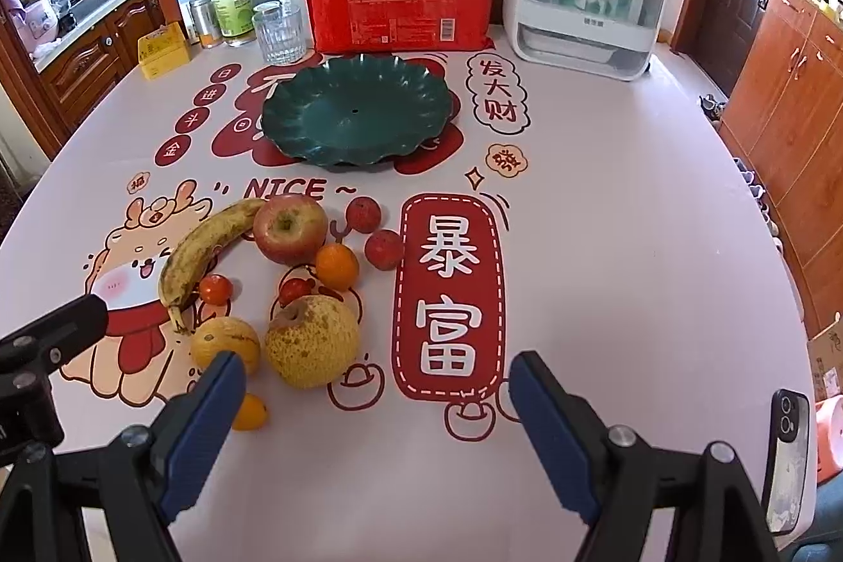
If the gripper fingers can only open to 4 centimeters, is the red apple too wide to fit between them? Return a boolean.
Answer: true
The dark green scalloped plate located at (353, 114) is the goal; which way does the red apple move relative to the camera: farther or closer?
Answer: farther
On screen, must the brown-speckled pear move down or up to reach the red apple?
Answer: up
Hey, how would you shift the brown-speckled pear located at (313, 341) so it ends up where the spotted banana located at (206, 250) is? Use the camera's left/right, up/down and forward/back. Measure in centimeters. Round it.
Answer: 12 centimeters left, then 6 centimeters up, then 9 centimeters forward
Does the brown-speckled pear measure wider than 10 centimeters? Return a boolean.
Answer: false
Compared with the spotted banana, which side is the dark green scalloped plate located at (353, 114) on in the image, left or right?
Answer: right
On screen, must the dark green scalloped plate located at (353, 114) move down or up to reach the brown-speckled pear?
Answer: down
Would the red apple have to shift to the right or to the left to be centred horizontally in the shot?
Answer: right
